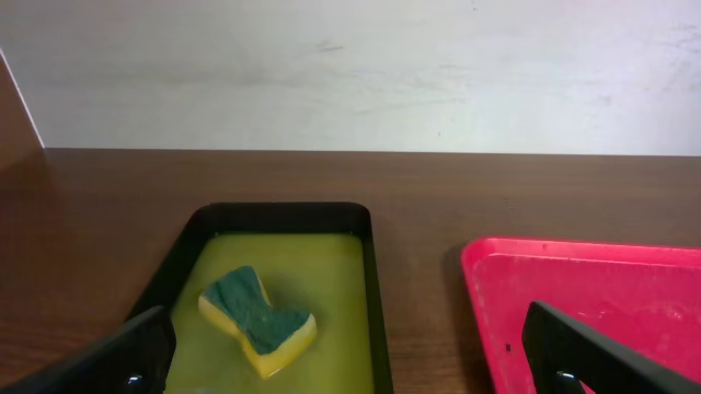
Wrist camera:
between pixel 200,87 and pixel 436,259 which is further from camera -> Pixel 200,87
camera to pixel 578,364 distance pls -> 7.4 cm
What depth does the camera see pixel 479,47 at? -> 54.0 cm
Is it pixel 629,270 or pixel 219,102 that's closer to the camera? -> Pixel 629,270
I need the actual distance from pixel 219,102 to pixel 436,259, not the on-screen one. -> 43.0 cm
Estimate the true distance between pixel 629,270 and pixel 479,47. -> 36.5 cm
distance camera pixel 310,287 -> 33.3 cm
Measure the straight-line distance from pixel 578,364 to pixel 200,87. -> 61.1 cm
